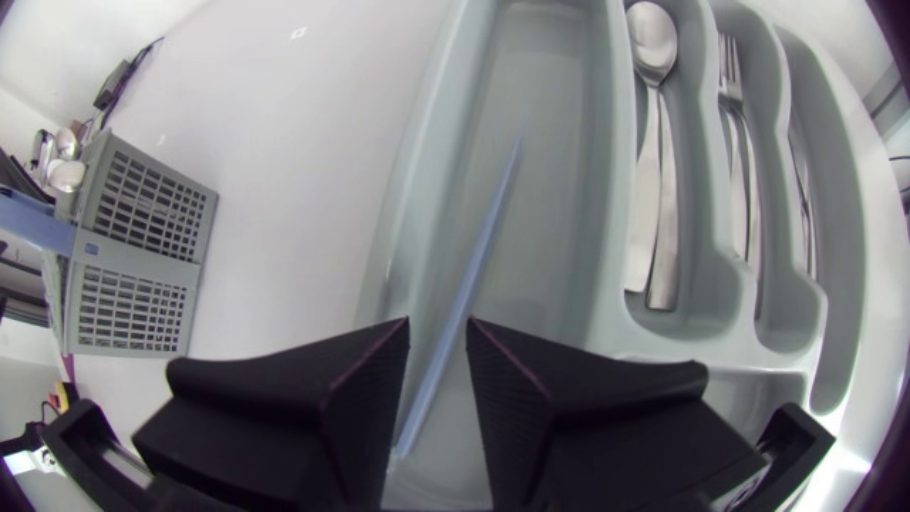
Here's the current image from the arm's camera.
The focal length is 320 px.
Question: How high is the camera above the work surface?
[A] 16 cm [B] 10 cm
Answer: [A]

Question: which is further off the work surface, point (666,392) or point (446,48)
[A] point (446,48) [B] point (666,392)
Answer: [B]

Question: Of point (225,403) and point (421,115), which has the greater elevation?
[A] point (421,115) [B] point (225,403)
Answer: [B]

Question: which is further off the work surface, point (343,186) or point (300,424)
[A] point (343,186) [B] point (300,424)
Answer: [B]

